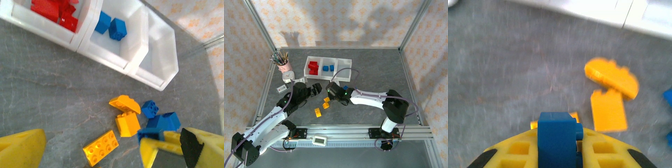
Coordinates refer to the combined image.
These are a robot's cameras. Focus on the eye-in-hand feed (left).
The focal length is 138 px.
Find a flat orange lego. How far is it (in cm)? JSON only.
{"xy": [100, 147], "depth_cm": 24.0}
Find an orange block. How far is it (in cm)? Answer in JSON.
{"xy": [127, 124], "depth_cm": 26.3}
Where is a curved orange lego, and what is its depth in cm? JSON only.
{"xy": [125, 103], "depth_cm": 27.4}
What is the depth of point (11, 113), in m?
0.193
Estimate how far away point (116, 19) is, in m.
0.333
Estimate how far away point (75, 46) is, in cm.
24.4
